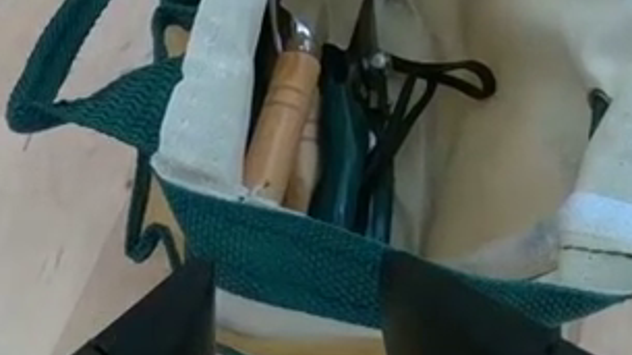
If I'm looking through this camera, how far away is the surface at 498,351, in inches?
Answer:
Approximately 2.9 inches.
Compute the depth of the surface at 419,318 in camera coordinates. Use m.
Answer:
Around 0.090 meters.
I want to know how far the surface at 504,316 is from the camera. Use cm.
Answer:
Estimated at 8.4 centimeters.
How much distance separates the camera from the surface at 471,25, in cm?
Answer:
27.2 centimeters.
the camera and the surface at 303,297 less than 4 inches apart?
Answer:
No.
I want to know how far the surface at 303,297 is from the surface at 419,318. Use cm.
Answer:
Close to 4.6 centimeters.
